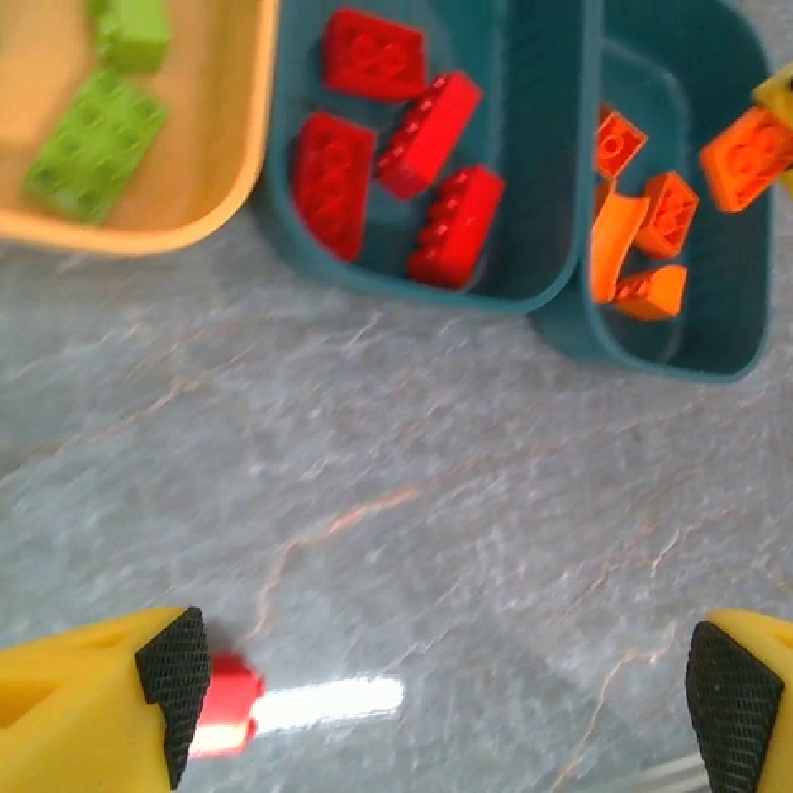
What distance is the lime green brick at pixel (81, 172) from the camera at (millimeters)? 264 mm.
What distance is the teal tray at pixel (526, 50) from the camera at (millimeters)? 374 mm.
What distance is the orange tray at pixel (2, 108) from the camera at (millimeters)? 259 mm.
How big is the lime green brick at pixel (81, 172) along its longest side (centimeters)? 6.3 cm.
